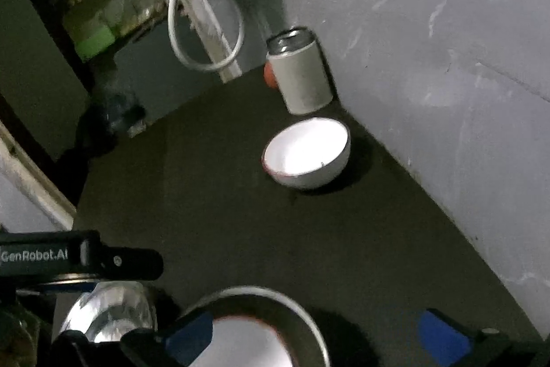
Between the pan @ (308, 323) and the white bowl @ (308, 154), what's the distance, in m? approx 0.200m
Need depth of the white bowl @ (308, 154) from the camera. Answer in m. 0.330m or so.
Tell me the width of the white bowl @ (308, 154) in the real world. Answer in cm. The white bowl @ (308, 154): about 8.5cm.
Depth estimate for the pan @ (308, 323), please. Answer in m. That's 0.177m.
